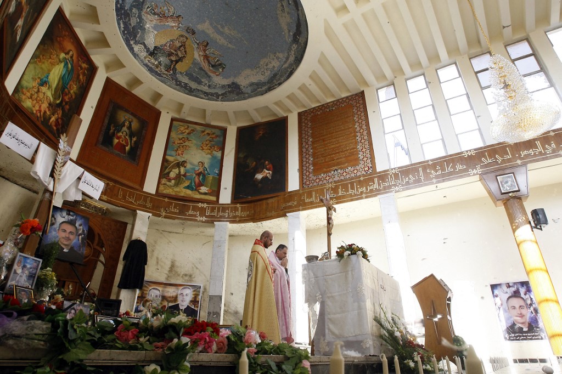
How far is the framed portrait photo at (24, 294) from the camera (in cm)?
344.7
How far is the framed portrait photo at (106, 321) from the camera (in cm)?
224.6
